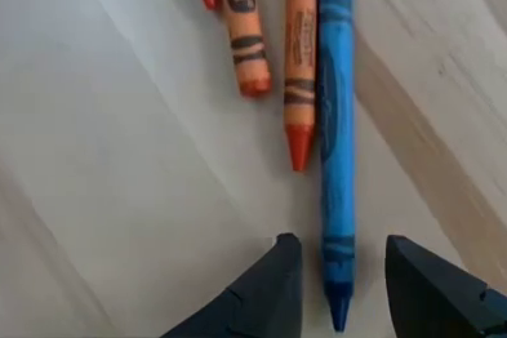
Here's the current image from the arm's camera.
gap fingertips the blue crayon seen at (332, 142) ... 2.9 cm
